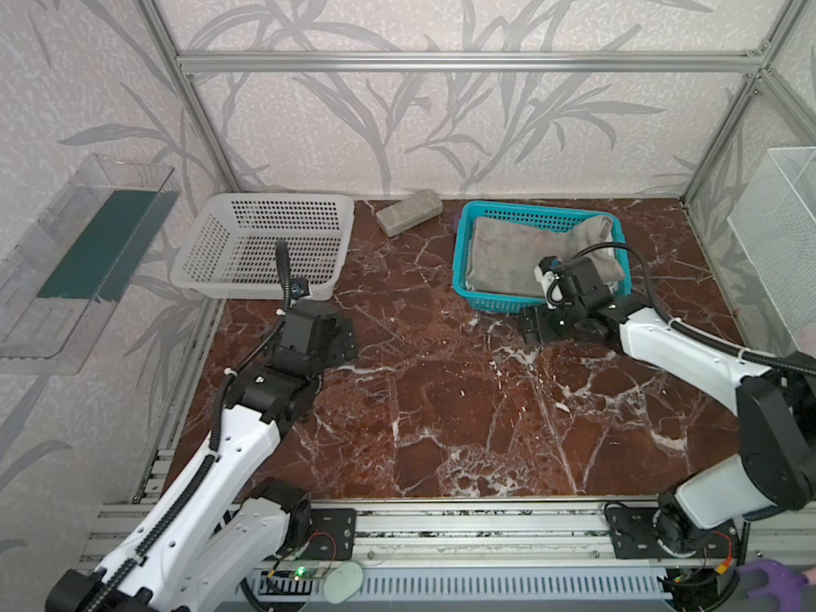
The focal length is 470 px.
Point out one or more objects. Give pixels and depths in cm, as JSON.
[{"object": "aluminium front rail frame", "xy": [547, 559], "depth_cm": 74.5}, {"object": "grey sponge block", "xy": [424, 205], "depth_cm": 119.5}]
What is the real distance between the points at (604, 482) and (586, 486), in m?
0.034
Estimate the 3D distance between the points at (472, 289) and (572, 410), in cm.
30.2
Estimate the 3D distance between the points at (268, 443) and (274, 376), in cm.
7.6
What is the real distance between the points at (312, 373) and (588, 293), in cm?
41.7
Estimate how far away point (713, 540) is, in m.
0.748
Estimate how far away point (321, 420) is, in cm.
88.0
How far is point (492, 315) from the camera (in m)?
1.014
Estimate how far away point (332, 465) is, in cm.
82.9
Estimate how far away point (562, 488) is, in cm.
80.5
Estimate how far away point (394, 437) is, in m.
0.862
